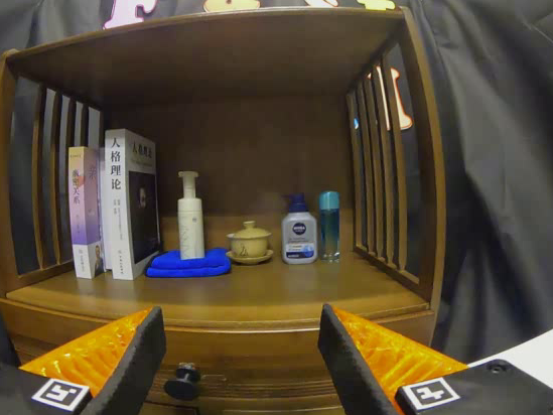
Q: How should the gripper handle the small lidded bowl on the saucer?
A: Gently, keeping it level
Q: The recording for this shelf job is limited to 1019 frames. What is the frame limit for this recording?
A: 1019 frames
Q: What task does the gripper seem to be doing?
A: It seems to be getting ready to pick up or arrange items on a wooden shelf.
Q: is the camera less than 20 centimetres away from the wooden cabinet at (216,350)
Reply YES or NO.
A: NO
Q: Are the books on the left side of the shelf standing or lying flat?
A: Standing upright
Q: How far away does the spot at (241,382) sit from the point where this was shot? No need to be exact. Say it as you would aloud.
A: thirty-two centimetres
